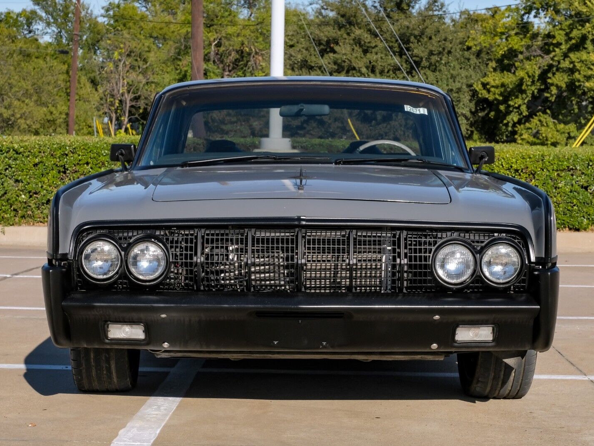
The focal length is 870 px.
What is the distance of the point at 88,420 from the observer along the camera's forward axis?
4.25m

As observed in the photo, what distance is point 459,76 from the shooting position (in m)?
41.2

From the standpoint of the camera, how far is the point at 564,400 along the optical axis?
4831 millimetres

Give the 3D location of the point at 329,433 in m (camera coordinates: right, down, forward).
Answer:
(0.15, 0.99, 4.10)

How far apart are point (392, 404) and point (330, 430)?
61cm

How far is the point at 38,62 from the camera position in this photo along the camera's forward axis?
61.2 m

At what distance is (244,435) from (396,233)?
3.90 ft

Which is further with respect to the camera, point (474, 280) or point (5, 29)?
point (5, 29)

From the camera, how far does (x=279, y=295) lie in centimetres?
371

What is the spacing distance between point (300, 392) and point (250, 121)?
1.64 metres

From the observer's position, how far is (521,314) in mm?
3709

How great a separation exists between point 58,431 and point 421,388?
206 centimetres

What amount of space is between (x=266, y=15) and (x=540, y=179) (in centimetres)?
4467

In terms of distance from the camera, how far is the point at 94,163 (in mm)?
15122

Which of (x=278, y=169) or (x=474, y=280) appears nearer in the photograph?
(x=474, y=280)

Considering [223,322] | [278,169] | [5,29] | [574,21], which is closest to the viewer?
[223,322]

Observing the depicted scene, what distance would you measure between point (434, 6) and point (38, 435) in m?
39.1

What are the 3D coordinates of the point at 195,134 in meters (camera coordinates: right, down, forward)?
(-0.60, -0.53, 5.20)

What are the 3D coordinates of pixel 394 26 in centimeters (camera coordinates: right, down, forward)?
(452, -908, 4014)

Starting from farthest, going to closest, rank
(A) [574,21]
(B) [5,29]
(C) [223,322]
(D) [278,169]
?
(B) [5,29], (A) [574,21], (D) [278,169], (C) [223,322]

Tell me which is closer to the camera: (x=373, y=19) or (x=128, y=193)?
(x=128, y=193)

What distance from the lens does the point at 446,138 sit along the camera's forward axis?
16.9ft

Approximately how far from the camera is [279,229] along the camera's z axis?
12.3 ft
